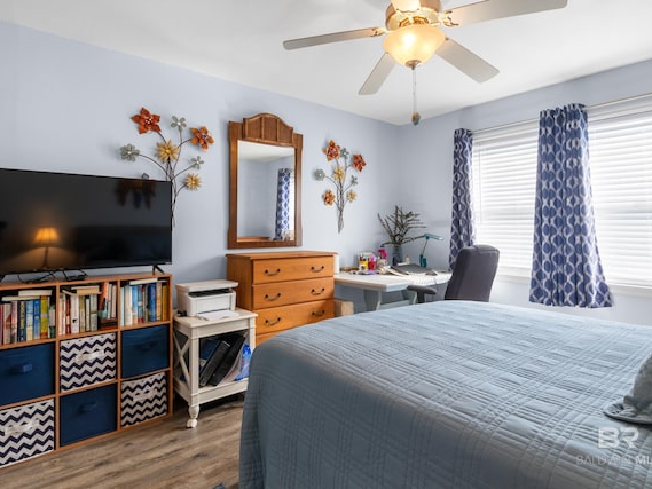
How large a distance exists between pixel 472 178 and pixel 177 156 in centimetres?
273

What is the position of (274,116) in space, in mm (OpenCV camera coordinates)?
(-445, -1107, 3146)

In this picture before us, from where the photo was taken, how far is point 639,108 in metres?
2.66

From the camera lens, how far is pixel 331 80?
9.70 ft

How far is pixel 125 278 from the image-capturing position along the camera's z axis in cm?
224

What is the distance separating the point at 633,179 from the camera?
2.74m

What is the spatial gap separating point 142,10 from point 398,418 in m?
2.38

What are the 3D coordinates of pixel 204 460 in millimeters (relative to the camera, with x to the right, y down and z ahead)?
(-647, 1153, 1941)

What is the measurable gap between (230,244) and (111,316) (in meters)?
1.02

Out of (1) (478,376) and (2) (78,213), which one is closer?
(1) (478,376)

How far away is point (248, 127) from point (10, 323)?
2.03m

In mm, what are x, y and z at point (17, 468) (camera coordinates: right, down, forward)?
(-1593, 1161, 1883)

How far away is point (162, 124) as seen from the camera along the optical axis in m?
2.64

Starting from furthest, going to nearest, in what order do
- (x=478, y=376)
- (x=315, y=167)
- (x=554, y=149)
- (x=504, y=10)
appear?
(x=315, y=167) > (x=554, y=149) > (x=504, y=10) > (x=478, y=376)

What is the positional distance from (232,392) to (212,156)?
177 cm

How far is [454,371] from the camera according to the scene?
108 cm

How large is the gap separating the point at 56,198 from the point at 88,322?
734mm

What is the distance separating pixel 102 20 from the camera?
2.11 metres

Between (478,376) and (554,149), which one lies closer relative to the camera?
(478,376)

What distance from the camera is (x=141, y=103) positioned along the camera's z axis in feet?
8.39

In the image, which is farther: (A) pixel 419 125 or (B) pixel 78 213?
(A) pixel 419 125

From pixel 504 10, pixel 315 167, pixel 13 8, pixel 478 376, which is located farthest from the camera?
pixel 315 167

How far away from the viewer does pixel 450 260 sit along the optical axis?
3.73m
